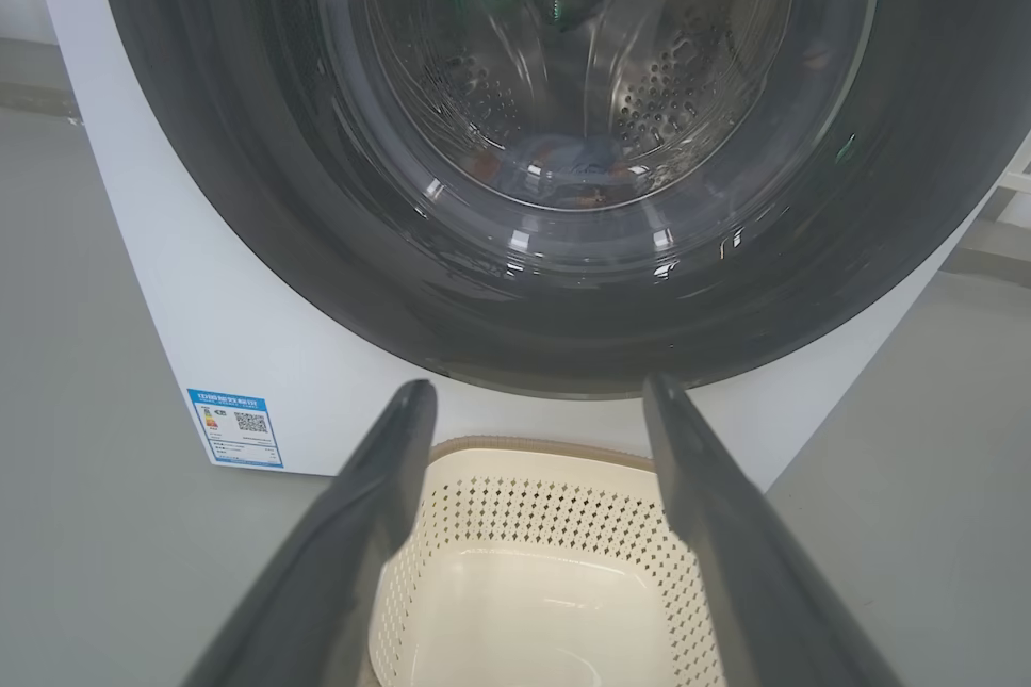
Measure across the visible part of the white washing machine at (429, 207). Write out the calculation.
Physical span ≈ 53.6 cm
Edges: (113, 207), (976, 207)
Span in pixels = 976 - 113 = 863 px
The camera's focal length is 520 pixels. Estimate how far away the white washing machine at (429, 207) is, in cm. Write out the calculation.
Distance from the camera = focal length · physical span / span in pixels = 520 · 53.6 / 863 = 32.3 cm
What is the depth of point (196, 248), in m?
0.35
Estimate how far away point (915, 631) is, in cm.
50.6
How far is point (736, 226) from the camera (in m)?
0.34
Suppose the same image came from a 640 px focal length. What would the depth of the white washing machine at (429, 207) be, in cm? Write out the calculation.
Distance from the camera = focal length · physical span / span in pixels = 640 · 53.6 / 863 = 39.7 cm
